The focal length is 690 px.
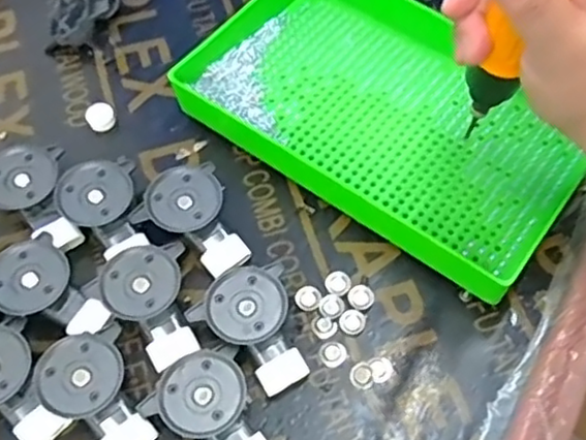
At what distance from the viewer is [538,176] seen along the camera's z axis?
0.413 metres

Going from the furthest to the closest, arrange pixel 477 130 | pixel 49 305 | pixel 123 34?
1. pixel 123 34
2. pixel 477 130
3. pixel 49 305

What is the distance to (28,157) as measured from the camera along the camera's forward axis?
0.423m

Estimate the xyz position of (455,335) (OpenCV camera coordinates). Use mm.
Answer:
(93, 66, 380)

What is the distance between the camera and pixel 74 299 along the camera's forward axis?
0.388 metres

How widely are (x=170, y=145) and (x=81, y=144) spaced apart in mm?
59

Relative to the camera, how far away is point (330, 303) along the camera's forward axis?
15.36 inches

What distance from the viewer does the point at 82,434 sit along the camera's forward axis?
14.34 inches

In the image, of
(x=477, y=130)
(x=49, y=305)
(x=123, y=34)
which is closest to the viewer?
(x=49, y=305)

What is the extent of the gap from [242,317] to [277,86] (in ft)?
0.560

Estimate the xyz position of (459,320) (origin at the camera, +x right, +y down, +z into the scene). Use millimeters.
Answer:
(96, 58, 384)

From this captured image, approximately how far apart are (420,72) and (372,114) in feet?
0.156

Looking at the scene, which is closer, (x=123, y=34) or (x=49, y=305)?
(x=49, y=305)

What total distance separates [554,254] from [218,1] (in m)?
0.306

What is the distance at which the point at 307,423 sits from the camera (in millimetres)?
360

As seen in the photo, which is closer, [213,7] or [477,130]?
[477,130]

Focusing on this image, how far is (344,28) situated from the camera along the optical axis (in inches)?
19.13

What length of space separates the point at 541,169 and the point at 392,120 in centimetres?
9.9

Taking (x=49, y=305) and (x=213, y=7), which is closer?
(x=49, y=305)

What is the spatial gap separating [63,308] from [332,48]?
0.805 feet

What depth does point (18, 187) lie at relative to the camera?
416 mm

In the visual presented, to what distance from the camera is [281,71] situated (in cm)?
46.8

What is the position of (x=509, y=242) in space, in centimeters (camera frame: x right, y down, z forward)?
(12.7, 1.3, 39.3)
